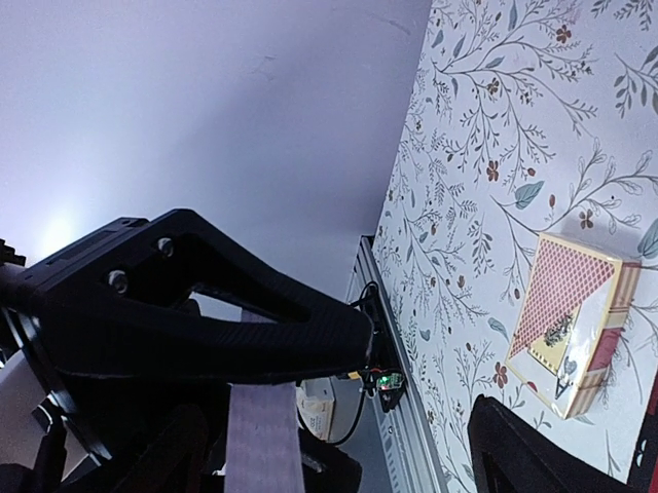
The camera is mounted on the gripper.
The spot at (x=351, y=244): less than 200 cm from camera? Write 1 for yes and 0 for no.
1

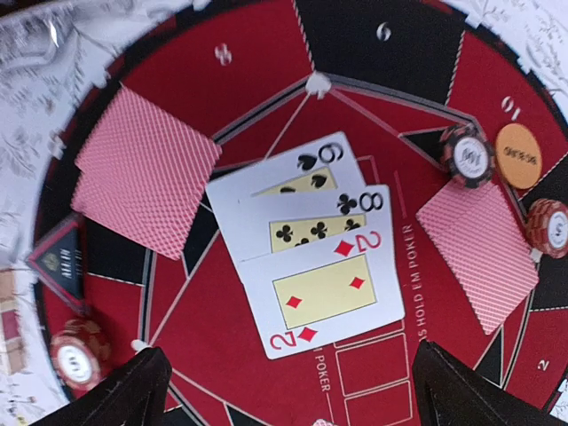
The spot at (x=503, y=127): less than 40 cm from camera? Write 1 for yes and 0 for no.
1

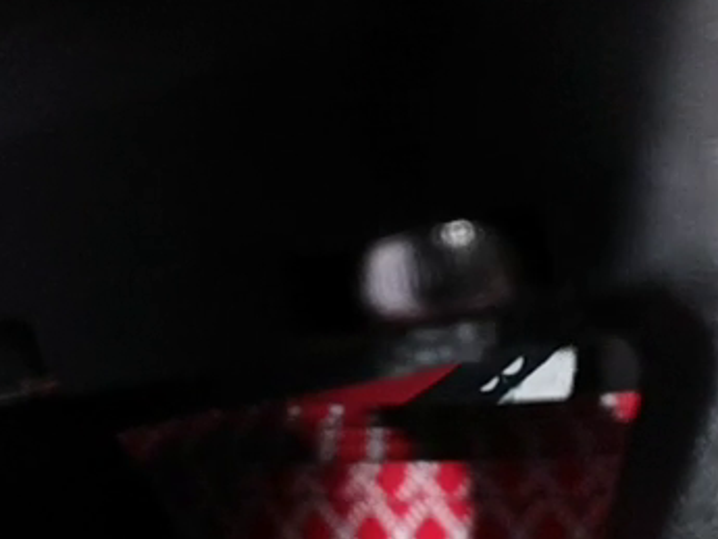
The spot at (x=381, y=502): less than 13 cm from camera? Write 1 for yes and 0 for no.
1

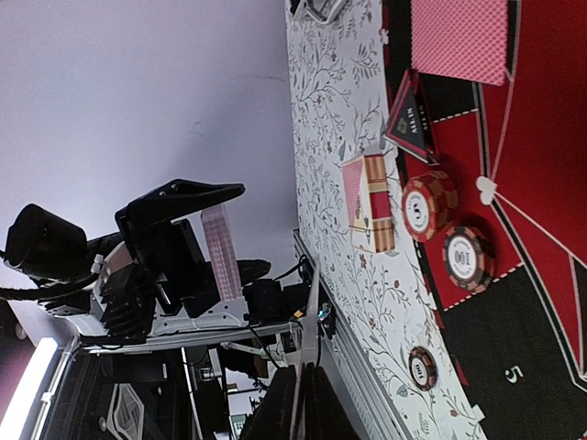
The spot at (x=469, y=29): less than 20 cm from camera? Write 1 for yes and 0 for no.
1

